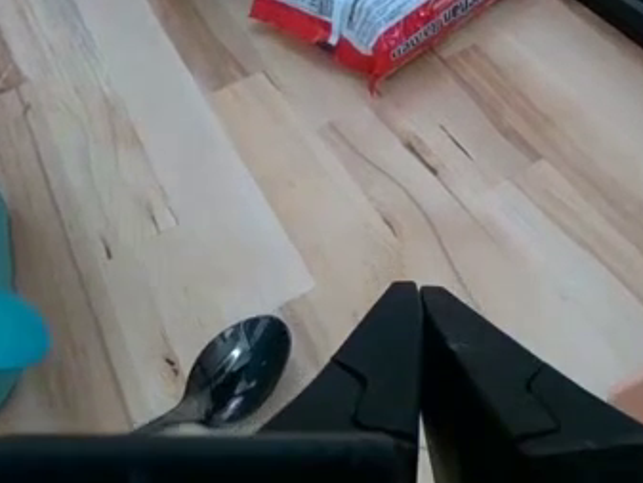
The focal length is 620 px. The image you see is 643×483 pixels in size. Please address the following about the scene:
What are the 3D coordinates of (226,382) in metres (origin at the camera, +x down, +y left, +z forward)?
(0.055, 0.037, 0.251)

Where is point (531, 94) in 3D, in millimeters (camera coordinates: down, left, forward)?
(-81, -116, 329)

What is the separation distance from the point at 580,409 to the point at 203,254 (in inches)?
10.25

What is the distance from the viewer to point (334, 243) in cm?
29.9

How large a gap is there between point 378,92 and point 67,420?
226 millimetres

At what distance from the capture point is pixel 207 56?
389mm

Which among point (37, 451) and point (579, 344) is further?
point (579, 344)

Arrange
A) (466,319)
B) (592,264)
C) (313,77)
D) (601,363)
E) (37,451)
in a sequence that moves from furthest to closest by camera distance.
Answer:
(313,77) → (592,264) → (601,363) → (466,319) → (37,451)

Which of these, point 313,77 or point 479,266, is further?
point 313,77

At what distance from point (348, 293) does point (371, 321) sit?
0.651 ft

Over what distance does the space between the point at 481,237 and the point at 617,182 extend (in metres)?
0.074

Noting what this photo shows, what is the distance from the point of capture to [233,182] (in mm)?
330

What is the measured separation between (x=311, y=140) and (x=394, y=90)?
2.22 inches

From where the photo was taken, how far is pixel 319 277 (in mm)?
291

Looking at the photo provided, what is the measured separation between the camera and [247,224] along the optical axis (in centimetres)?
31.4

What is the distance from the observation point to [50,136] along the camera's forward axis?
372 millimetres

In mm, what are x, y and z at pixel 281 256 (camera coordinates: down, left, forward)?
(7, 19, 300)

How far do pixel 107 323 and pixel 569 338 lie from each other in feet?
0.679

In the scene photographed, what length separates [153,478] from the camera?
3.5cm

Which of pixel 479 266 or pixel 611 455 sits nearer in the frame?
pixel 611 455

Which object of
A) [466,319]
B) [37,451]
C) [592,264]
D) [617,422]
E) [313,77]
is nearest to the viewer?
[37,451]

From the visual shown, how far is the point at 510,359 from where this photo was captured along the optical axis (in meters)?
0.073

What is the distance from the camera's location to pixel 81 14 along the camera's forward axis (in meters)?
0.435
